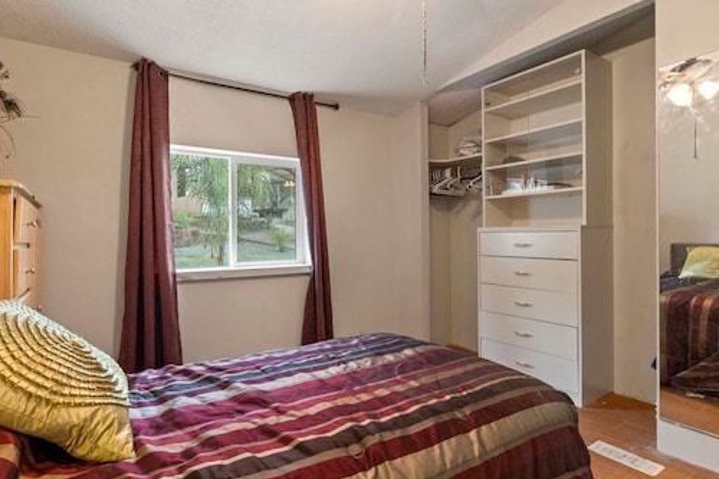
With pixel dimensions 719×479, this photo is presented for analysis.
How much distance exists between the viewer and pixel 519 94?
342 centimetres

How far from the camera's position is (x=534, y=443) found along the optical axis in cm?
118

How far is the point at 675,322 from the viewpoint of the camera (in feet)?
7.39

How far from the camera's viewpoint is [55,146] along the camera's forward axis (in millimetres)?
2231

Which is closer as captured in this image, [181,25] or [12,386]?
[12,386]

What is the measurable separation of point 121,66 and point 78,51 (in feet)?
0.78

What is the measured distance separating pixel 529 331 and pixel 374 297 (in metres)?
1.27

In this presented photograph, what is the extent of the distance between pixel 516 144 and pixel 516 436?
2822mm

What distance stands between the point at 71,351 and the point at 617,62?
11.7 feet

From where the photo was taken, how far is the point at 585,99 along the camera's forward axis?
2.79m

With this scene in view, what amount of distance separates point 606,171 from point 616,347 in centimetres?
124

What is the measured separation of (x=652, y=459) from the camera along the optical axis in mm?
2196

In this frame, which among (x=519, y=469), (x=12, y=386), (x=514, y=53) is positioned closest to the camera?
(x=12, y=386)

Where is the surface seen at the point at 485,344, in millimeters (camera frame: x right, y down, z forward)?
(986, 835, 3315)

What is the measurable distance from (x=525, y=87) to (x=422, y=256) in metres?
1.59

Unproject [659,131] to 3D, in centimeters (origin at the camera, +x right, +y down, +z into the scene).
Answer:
(159, -58, 230)

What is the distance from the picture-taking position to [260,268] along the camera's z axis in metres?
3.01

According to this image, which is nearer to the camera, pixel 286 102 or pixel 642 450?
pixel 642 450

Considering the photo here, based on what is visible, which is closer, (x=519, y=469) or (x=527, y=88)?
(x=519, y=469)

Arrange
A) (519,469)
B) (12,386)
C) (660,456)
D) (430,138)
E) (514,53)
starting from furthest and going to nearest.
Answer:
(430,138)
(514,53)
(660,456)
(519,469)
(12,386)

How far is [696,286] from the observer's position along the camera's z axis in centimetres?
218

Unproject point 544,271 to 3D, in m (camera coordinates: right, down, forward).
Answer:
(1.26, 0.22, 2.91)

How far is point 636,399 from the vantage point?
2.91m
